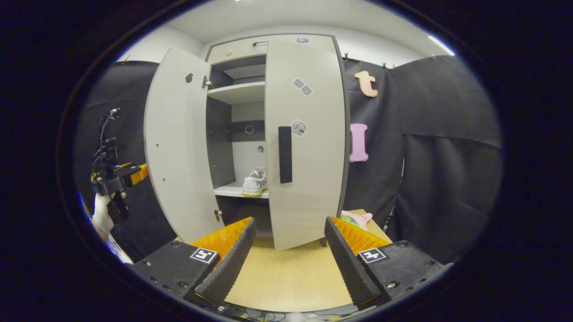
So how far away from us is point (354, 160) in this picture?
97.2cm.

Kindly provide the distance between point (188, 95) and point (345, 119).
49.9cm.

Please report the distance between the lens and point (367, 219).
70.9cm.

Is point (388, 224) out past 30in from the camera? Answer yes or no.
Yes.

